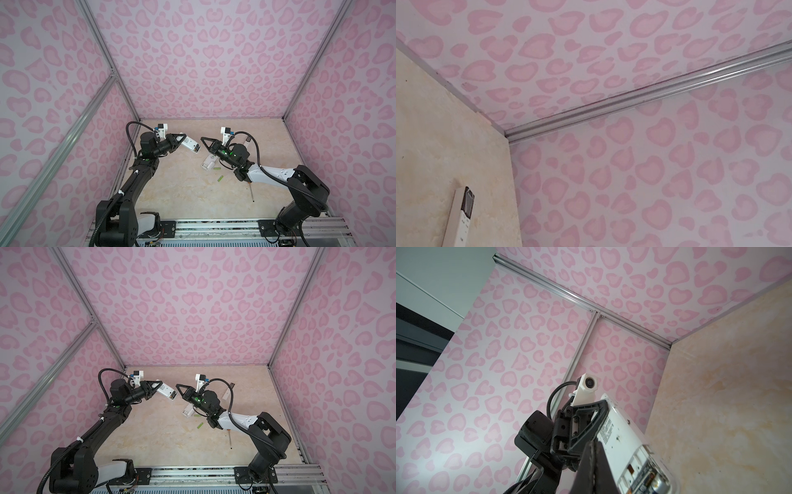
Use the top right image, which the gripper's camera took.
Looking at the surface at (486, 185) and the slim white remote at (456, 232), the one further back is the surface at (486, 185).
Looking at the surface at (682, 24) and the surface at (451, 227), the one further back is the surface at (682, 24).
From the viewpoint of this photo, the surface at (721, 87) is 92.7 centimeters away.
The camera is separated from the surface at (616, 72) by 82.5 centimeters.
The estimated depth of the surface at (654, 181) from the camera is 87.9 centimeters.
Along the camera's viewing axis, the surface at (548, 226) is 87.7 centimeters out.
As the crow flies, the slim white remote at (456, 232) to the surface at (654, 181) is 55.0 centimeters.
